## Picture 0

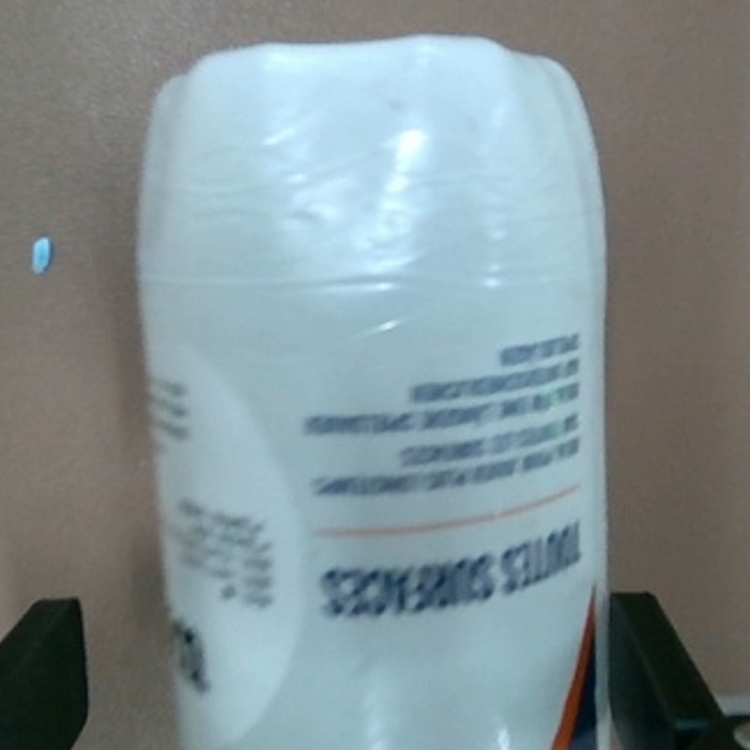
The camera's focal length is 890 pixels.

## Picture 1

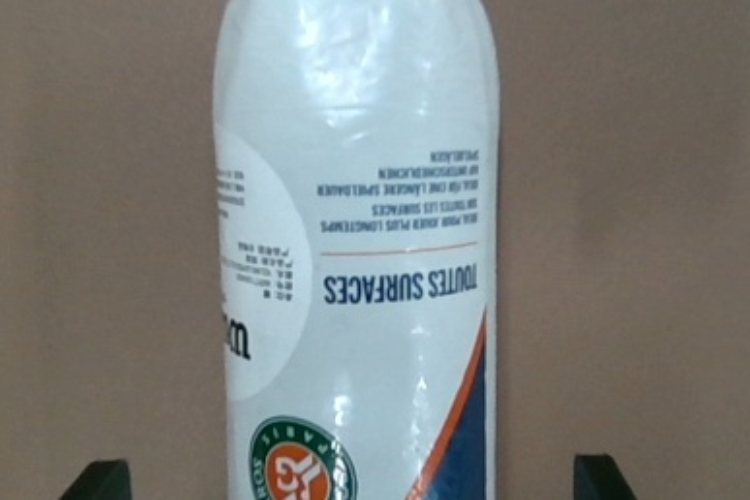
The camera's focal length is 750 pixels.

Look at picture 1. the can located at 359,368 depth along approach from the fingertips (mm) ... 7
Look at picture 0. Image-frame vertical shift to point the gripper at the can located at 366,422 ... up
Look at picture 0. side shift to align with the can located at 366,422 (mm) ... right: 5
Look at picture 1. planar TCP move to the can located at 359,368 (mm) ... right: 1; up: 20
